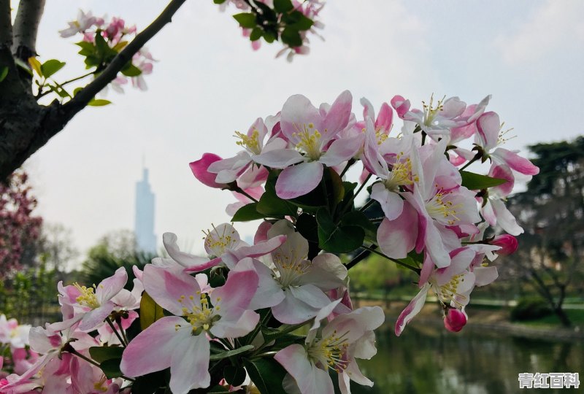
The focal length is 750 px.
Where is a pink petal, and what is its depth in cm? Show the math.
Position in the image: (158, 352)
Edges: (123, 372), (186, 322)
Size in pixels = sqrt((186 - 123)^2 + (372 - 322)^2) = 80 px
Actual size ≈ 2.6 cm
Distance = focal length * actual size / size in pixels = 750 * 2.6 / 80 = 24.4 cm
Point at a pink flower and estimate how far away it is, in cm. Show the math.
Position in the image: (219, 248)
Edges: (168, 252), (285, 239)
Size in pixels = sqrt((285 - 168)^2 + (252 - 239)^2) = 118 px
Actual size ≈ 4.2 cm
Distance = focal length * actual size / size in pixels = 750 * 4.2 / 118 = 26.7 cm
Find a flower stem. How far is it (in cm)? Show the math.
Position in the image: (392, 259)
Edges: (361, 246), (420, 271)
Size in pixels = sqrt((420 - 361)^2 + (271 - 246)^2) = 64 px
Actual size ≈ 2.4 cm
Distance = focal length * actual size / size in pixels = 750 * 2.4 / 64 = 28.1 cm
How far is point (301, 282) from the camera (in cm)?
25.8
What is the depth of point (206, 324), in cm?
24.7
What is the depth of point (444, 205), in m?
0.260
